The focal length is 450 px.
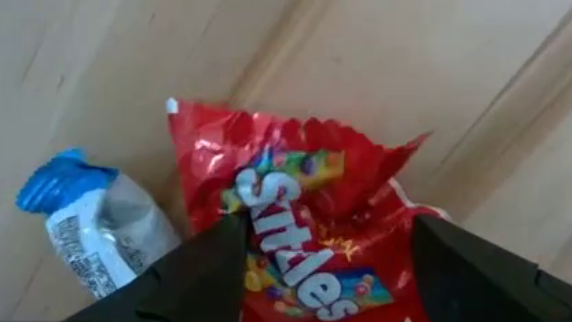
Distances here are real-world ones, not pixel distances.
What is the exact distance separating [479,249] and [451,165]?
39 mm

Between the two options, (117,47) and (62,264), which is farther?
(62,264)

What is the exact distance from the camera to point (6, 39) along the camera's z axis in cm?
10.3

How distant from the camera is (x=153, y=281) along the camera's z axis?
0.230 feet

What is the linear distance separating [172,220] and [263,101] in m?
0.04

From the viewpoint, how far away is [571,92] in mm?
113

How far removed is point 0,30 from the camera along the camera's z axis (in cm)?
10.3

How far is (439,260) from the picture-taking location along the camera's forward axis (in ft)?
0.29

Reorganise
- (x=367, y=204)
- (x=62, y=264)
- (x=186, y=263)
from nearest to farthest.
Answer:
(x=186, y=263), (x=367, y=204), (x=62, y=264)

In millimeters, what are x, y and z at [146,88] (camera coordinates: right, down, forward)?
(-34, -18, 109)

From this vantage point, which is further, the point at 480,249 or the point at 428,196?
the point at 428,196

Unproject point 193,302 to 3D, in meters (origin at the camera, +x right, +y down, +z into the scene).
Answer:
(-0.013, 0.020, 0.065)

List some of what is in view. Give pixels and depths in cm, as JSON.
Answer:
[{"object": "blue-and-white candy", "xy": [95, 237], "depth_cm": 10.3}]

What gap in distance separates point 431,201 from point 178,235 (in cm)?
7.0

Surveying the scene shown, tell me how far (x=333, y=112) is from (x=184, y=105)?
37 mm

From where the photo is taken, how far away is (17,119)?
0.362ft

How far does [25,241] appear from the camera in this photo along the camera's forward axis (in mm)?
123

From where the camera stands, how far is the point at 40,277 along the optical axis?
0.419 feet
